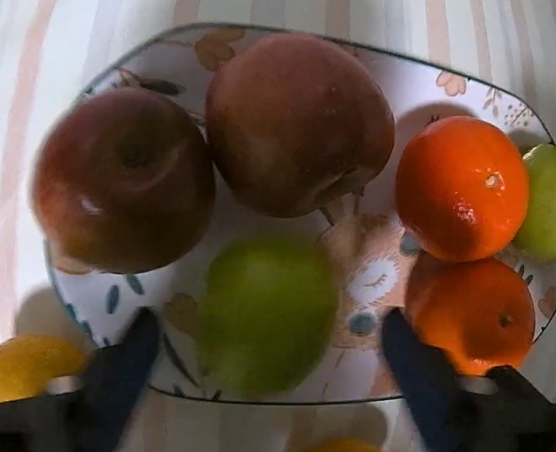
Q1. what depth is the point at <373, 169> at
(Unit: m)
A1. 0.119

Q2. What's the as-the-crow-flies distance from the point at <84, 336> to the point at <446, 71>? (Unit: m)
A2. 0.221

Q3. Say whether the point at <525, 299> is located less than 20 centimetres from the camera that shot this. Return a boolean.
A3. True

